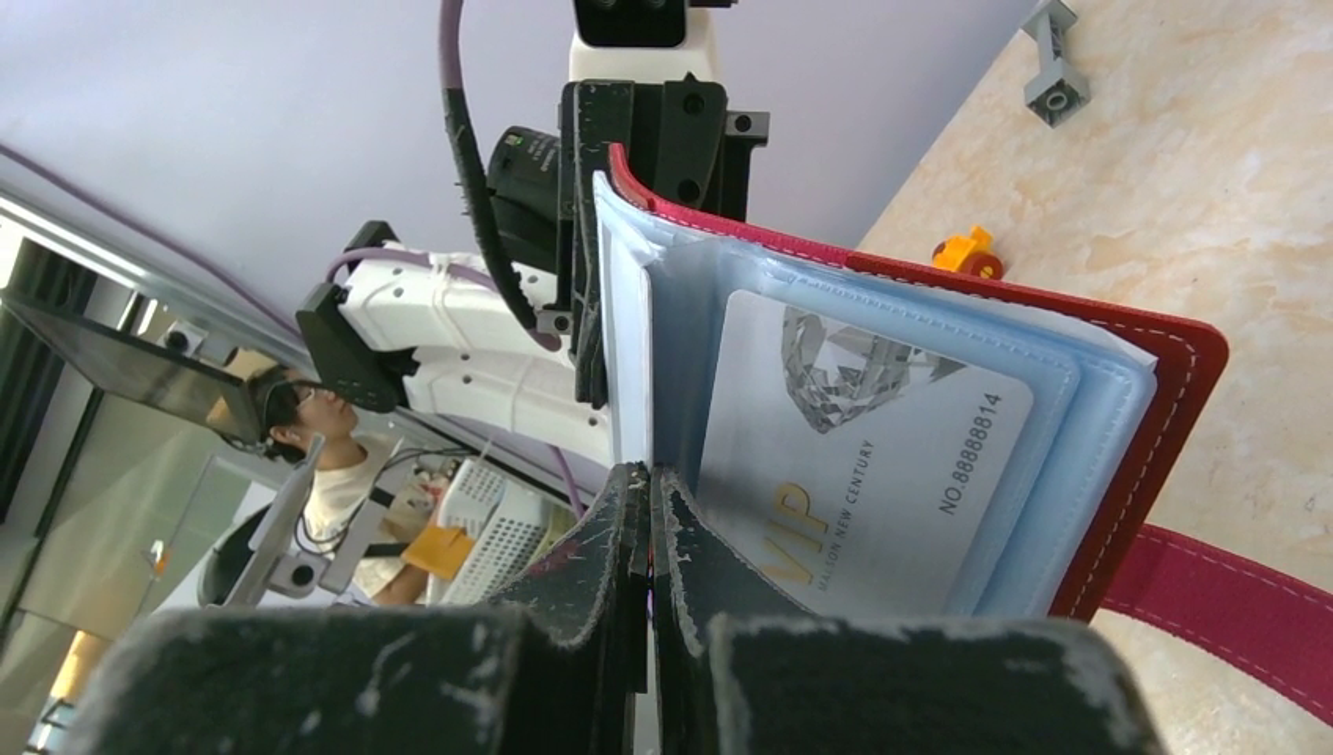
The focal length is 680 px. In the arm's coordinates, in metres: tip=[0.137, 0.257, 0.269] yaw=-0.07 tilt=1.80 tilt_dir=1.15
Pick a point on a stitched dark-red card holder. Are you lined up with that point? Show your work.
Stitched dark-red card holder: pixel (1187, 345)
Spot straight below the gripper: below the image
Gap right in the image ≈ 0.083 m
Gap up in the image ≈ -0.036 m (measured in the arm's xy plane; from this camera angle, the point appears above the landing spot)
Image right, in the arm's axes = (cos(yaw), sin(yaw)) = (cos(-0.07), sin(-0.07)) = (0.998, -0.070)
Image up, in the arm's axes = (-sin(yaw), cos(yaw)) = (0.070, 0.998)
Move = gap right · image right + gap up · image up = 0.083 · (0.998, -0.070) + (-0.036) · (0.070, 0.998) = (0.080, -0.042) m
Target = tip + move = (0.137, 0.257) + (0.080, -0.042) = (0.217, 0.215) m
Distance to move = √(0.080² + (-0.042)²) = 0.090 m
Lined up (within 0.02 m)? 0.090 ≥ 0.02, so no
